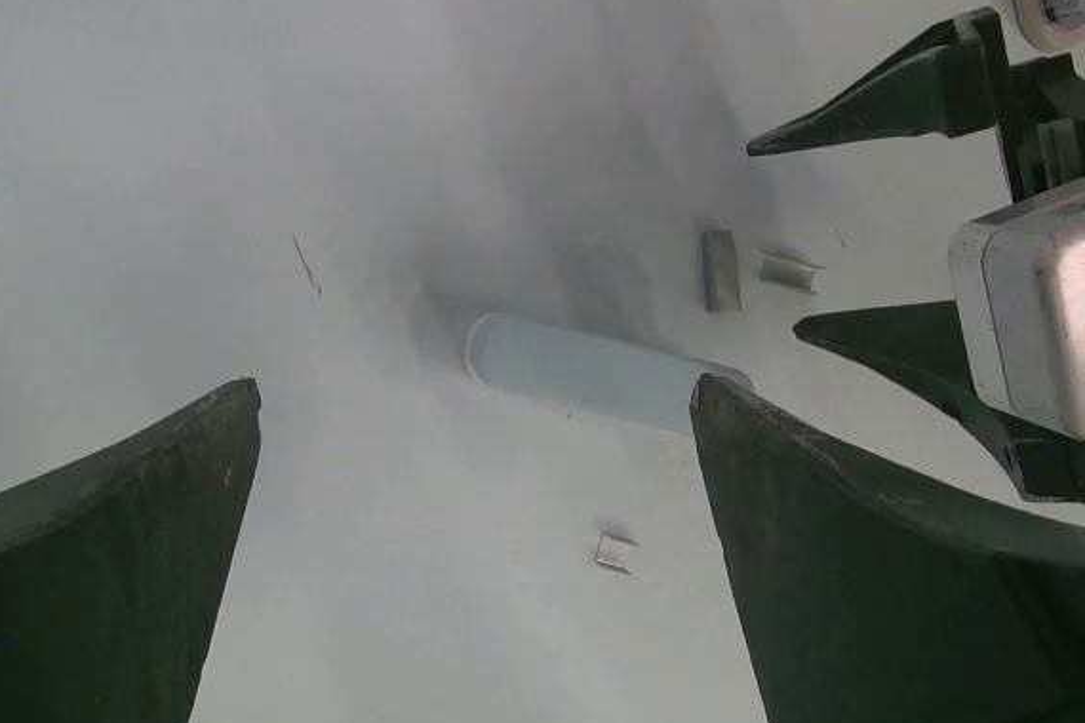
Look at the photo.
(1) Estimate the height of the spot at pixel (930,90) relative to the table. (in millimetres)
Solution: It's 127 mm up.
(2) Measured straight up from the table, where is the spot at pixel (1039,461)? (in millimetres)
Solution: Its height is 131 mm.
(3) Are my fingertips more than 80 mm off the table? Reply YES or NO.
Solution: YES
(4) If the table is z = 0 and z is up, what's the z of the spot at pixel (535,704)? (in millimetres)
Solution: It's 0 mm up.
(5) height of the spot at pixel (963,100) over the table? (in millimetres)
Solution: Its height is 132 mm.
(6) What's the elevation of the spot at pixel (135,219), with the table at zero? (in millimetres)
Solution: Its height is 0 mm.
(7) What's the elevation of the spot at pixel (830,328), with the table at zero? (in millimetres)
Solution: Its height is 42 mm.
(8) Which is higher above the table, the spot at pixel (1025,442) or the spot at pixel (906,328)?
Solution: It's the spot at pixel (1025,442).
